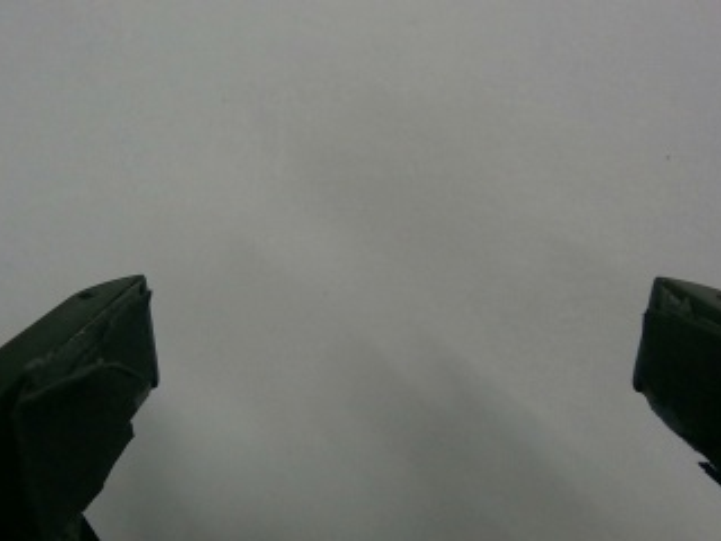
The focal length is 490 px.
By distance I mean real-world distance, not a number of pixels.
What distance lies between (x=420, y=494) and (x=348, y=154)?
11.0 cm

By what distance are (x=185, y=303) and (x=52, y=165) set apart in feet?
0.24

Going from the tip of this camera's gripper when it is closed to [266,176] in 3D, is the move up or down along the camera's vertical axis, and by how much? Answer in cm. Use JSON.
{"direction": "up", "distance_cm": 3.9}

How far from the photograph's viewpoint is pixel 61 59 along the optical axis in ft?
0.61

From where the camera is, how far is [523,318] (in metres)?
0.15

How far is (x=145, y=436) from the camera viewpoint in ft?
0.45

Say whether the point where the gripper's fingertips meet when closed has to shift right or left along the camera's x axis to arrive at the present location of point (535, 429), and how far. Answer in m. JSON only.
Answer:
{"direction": "right", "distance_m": 0.043}

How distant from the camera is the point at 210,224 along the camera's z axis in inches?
6.32

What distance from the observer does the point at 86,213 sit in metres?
0.16

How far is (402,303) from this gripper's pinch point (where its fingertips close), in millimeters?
40

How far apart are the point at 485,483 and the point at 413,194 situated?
91 mm

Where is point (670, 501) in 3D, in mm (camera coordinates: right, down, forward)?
(82, 61, 132)

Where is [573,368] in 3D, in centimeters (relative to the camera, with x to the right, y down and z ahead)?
(6.2, 2.9, 14.5)

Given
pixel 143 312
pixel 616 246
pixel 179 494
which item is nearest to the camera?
pixel 143 312

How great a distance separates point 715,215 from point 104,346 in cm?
18.2

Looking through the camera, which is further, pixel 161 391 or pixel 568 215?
pixel 568 215

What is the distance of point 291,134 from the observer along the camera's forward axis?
0.17m

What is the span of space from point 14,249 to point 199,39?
10.5 cm

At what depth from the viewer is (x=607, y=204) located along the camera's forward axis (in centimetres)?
16.5

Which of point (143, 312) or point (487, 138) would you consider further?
point (487, 138)

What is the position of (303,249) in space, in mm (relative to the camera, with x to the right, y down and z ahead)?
(-19, -7, 158)

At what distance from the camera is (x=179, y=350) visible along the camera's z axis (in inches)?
5.70

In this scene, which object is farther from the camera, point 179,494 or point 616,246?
point 616,246

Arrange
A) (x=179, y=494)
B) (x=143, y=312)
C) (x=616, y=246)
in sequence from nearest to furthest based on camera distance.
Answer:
1. (x=143, y=312)
2. (x=179, y=494)
3. (x=616, y=246)

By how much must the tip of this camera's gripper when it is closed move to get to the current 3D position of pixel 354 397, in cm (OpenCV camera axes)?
(-0.7, 3.0, 2.8)

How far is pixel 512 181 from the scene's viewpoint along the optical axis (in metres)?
0.17
